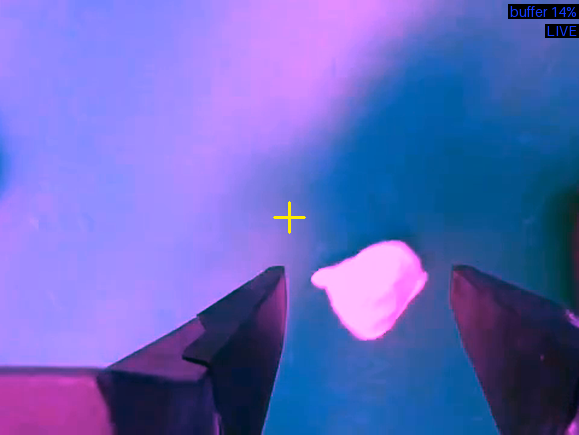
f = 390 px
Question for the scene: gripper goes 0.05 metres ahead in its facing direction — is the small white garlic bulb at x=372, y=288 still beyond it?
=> No.
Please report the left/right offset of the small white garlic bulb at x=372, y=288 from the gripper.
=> Right by 0.003 metres.
